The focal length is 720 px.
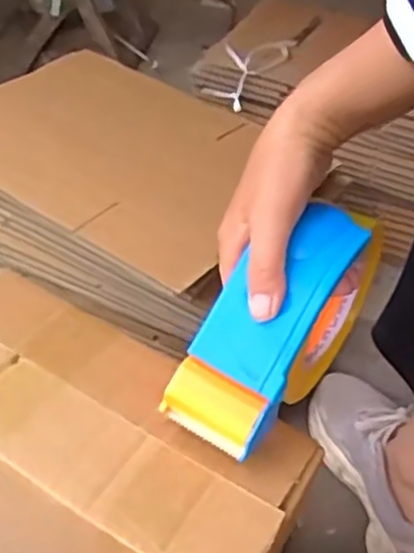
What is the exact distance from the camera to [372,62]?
41.1 centimetres

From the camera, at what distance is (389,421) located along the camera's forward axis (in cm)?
65.5

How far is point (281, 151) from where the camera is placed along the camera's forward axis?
41.5cm

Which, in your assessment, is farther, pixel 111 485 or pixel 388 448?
pixel 388 448

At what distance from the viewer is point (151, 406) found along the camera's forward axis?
0.440 m

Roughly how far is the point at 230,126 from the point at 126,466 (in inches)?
20.11

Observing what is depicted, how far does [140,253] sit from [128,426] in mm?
249

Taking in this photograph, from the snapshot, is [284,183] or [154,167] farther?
[154,167]

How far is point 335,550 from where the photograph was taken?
2.159 ft

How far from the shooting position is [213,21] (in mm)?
1505

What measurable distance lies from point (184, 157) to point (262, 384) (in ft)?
1.338

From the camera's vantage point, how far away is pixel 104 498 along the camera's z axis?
39.6cm

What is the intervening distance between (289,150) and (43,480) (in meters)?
0.233

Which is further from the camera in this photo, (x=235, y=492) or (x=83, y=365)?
(x=83, y=365)

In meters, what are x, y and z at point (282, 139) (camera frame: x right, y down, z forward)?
(0.042, -0.078, 0.416)

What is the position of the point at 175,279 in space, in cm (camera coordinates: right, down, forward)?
(-2.8, 0.3, 63.3)

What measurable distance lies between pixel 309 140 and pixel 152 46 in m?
0.929

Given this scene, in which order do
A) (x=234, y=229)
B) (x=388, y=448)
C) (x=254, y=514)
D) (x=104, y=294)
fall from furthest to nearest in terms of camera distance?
(x=104, y=294) → (x=388, y=448) → (x=234, y=229) → (x=254, y=514)

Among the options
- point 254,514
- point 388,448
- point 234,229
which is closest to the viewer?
point 254,514

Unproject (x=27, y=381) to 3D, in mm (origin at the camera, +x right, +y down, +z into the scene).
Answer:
(-113, 66, 444)

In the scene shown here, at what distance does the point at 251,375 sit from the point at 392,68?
0.187 m

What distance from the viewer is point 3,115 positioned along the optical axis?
2.561ft

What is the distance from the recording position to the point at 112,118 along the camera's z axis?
32.02 inches
